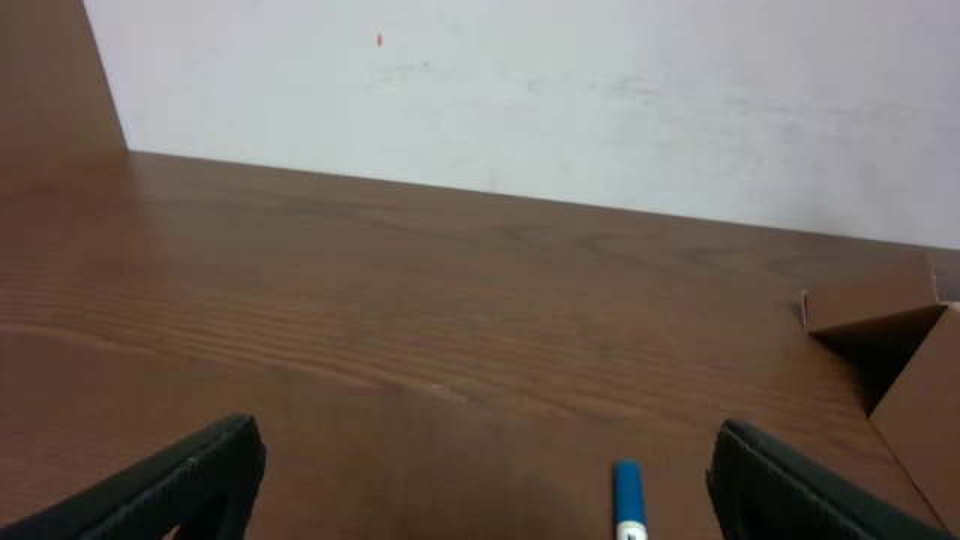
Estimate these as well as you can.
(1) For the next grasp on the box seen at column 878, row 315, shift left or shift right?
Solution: Right
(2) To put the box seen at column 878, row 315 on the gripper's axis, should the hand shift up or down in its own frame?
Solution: Down
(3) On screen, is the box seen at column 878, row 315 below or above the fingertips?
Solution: Above
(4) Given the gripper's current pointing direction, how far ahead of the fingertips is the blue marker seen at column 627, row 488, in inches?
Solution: Around 4.6 inches
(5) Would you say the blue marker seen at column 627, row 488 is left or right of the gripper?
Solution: Right
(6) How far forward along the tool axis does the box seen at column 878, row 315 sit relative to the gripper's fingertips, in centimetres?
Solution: Around 21.8 centimetres
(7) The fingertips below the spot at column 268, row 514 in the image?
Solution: No
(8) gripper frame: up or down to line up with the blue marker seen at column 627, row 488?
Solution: Down
